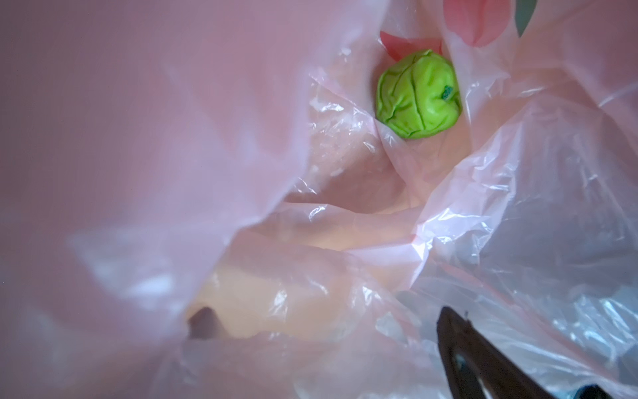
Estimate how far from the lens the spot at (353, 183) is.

I'd say 8.5 inches.

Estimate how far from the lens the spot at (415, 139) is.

I'd say 8.4 inches.

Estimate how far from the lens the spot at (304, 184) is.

I'd say 7.7 inches.

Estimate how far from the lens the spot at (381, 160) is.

I'd say 9.0 inches.

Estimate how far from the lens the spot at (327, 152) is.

I'd say 8.0 inches.

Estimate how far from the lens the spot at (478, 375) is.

I'd say 2.8 inches.

